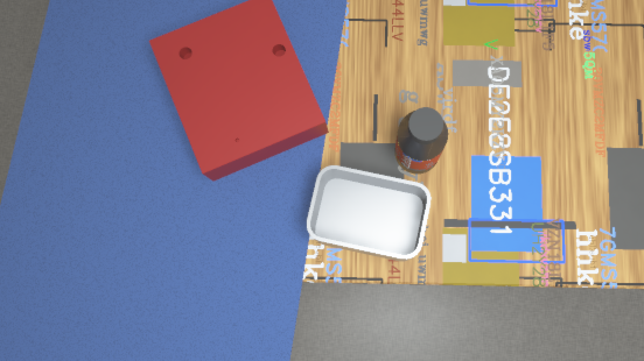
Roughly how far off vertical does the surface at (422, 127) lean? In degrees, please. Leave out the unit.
90

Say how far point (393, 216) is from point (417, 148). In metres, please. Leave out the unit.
0.09

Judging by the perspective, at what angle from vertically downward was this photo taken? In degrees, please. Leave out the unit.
12

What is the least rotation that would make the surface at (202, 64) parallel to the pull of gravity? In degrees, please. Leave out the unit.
90

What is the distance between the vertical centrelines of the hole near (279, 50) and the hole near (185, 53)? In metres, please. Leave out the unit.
0.09

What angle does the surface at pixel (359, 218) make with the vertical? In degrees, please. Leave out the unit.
90

